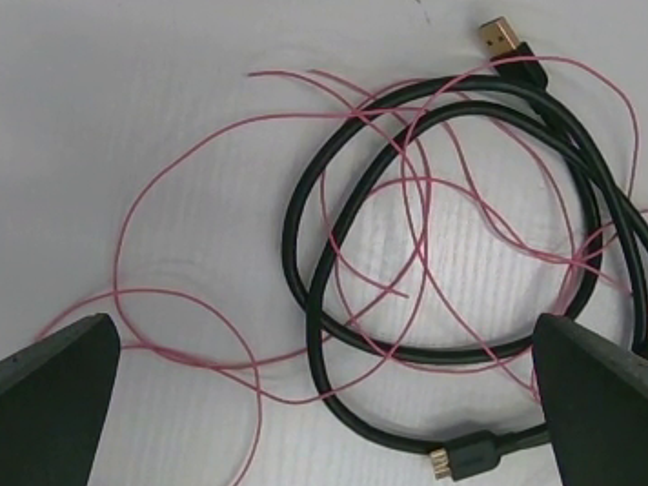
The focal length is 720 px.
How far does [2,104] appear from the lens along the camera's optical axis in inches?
9.79

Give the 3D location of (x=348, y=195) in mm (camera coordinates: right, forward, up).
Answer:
(9, 266, 17)

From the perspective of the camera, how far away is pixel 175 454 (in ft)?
0.873

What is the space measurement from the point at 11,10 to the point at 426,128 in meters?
0.151

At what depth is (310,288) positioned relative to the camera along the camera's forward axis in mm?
260

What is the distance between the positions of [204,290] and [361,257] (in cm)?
5.9

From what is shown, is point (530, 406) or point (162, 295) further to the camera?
point (530, 406)

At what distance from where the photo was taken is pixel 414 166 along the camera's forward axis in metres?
0.268

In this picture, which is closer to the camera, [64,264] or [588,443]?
[588,443]

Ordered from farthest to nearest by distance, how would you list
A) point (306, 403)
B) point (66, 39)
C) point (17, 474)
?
point (306, 403) > point (66, 39) > point (17, 474)

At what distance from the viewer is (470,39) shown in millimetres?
267

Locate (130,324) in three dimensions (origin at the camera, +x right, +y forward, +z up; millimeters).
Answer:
(-70, 260, -30)

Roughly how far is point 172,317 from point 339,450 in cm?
8.2

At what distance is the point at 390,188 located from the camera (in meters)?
0.268

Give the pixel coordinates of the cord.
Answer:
(344, 164)

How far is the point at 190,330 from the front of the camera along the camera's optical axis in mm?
263

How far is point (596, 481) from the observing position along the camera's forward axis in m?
0.115

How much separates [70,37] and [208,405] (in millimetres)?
141
